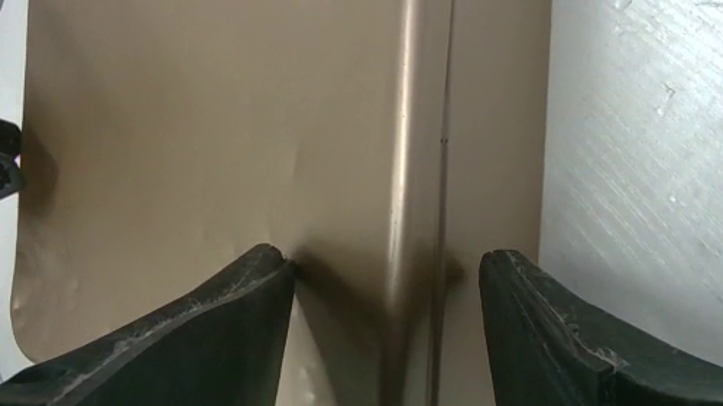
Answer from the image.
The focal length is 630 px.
Operator: Relative to the gripper, how far over to the left or right is the square gold-brown metal tin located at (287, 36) (centimetres)? Use a full sentence.
Robot: The arm's lateral step to align the jaws with the square gold-brown metal tin is 2.3cm left.
Operator: How far ahead of the fingertips, along the gripper's axis, is the square gold-brown metal tin (centimetres)? Use a full sentence.
Robot: The along-axis distance from the fingertips to the square gold-brown metal tin works out to 4.3cm.
